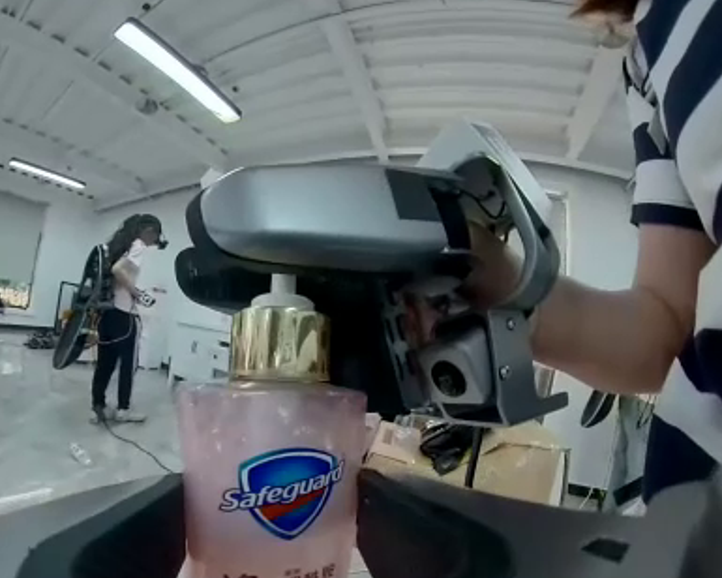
**What's the depth to the surface at (98, 464)?**
804 mm

**Please tell me the depth of the surface at (57, 471) as seen from the camera.**
606 mm

**Let me know the depth of the surface at (317, 119).**
2489 mm

**depth of the surface at (85, 122)**
2037 mm

**Camera distance of the surface at (250, 203)?**
71 mm

**When you look at this photo, can you tell me which of the two, the surface at (77, 381) or the surface at (481, 391), is positioned farther away from the camera that took it?**
the surface at (77, 381)

